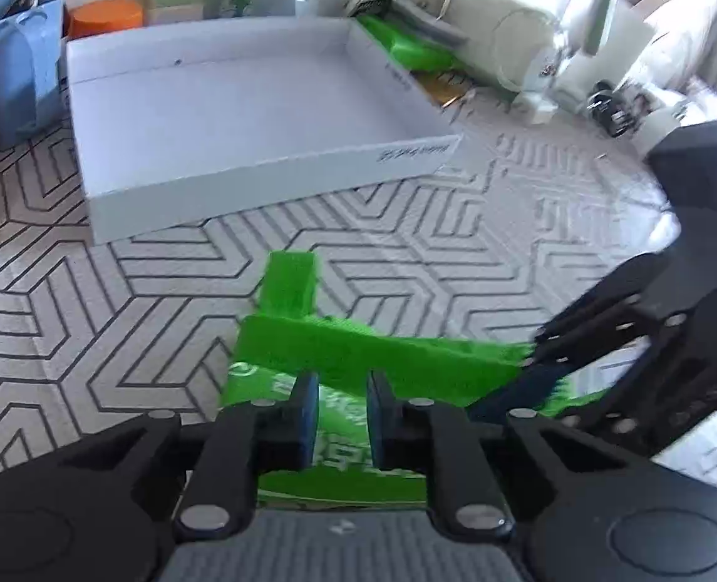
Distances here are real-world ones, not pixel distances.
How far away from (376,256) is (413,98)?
0.158 meters

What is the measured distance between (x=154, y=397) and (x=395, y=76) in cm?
32.2

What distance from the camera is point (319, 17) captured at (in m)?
0.383

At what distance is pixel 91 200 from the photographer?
21.2cm

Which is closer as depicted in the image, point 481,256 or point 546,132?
point 481,256

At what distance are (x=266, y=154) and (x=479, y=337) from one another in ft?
0.637

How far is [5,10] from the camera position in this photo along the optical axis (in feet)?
0.713

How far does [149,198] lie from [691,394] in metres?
0.270

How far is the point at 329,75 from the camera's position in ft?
1.304

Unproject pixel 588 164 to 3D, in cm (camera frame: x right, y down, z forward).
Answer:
(27.7, -14.8, 49.7)

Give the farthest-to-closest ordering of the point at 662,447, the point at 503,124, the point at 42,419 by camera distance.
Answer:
1. the point at 503,124
2. the point at 42,419
3. the point at 662,447

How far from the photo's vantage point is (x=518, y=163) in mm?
439

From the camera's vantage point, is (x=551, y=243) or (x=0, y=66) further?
(x=551, y=243)

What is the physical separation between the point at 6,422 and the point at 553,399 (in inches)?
10.50

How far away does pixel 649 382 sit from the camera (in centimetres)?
15.0

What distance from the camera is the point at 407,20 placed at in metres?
0.440

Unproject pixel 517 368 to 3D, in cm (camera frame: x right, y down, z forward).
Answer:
(7.9, 3.9, 22.2)

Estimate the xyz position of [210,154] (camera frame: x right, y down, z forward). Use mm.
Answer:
(-103, -95, 305)

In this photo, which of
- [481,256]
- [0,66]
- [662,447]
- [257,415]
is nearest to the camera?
[257,415]

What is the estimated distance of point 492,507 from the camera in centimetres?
6.3

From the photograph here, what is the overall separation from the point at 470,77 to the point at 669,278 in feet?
1.425

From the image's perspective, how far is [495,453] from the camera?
0.095 metres
